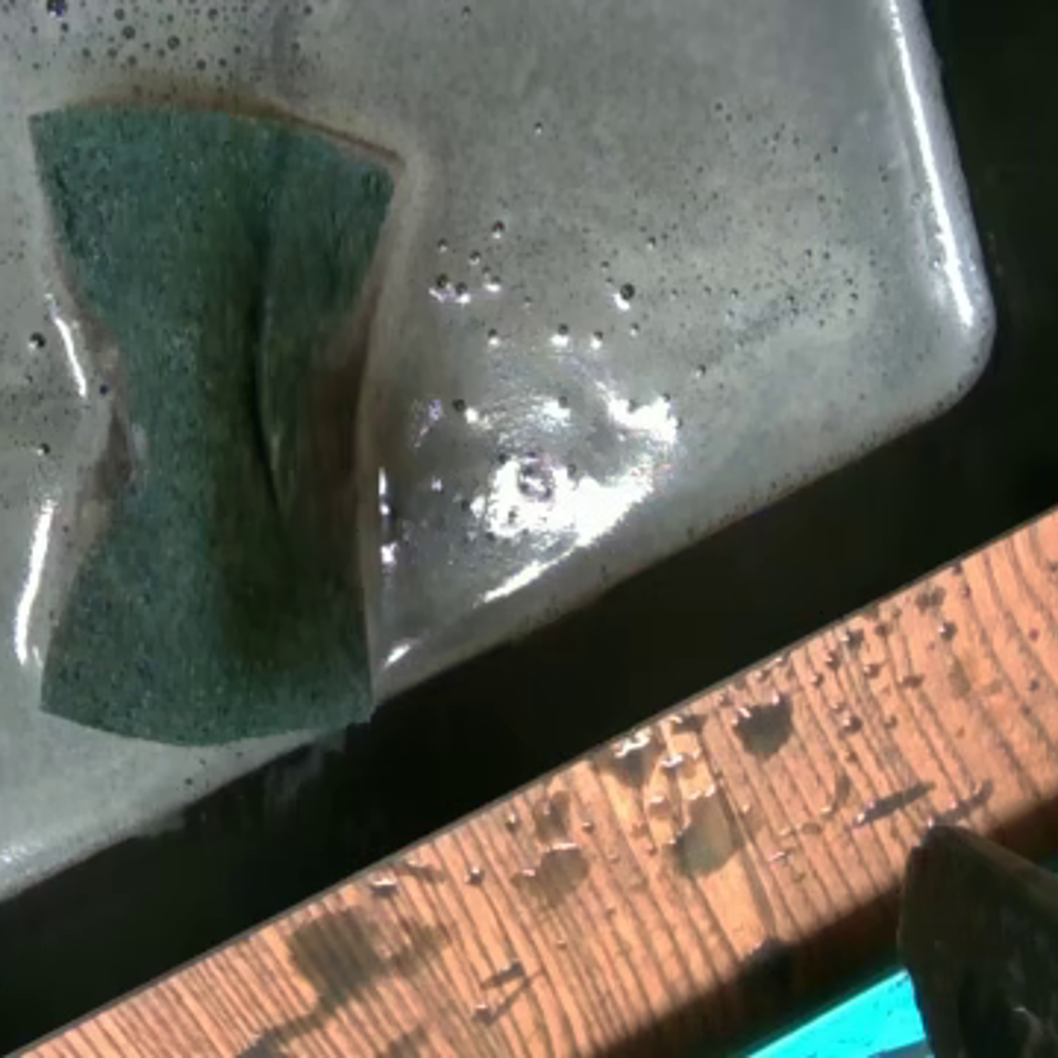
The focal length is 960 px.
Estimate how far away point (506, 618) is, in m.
0.177
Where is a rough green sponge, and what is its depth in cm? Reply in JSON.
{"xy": [216, 207], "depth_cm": 12.4}
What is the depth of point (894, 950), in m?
0.232
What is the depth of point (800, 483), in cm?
18.1
